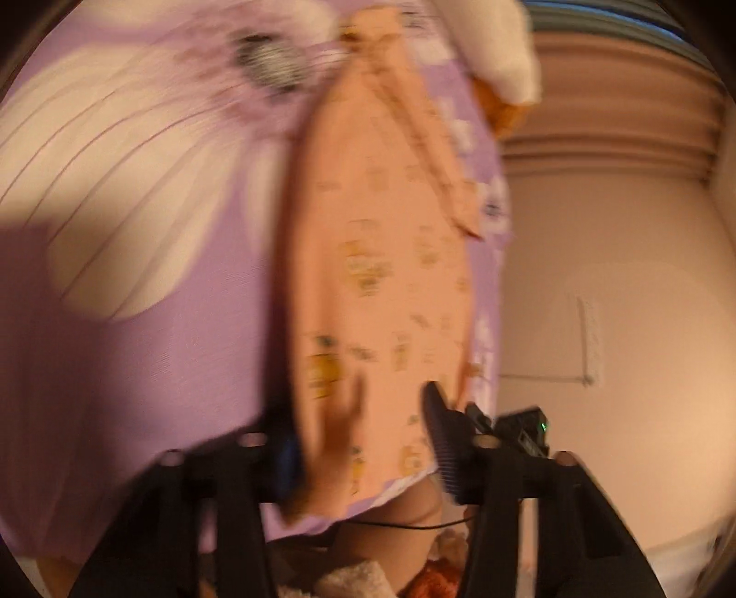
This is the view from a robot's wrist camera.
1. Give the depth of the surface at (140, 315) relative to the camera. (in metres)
0.076 metres
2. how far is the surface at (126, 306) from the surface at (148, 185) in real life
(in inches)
1.8 inches
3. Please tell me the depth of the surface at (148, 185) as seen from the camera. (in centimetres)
7.5 centimetres
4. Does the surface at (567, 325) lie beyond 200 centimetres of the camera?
nope
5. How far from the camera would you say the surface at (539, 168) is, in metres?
1.317 metres
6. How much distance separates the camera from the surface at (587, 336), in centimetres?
101.7 centimetres
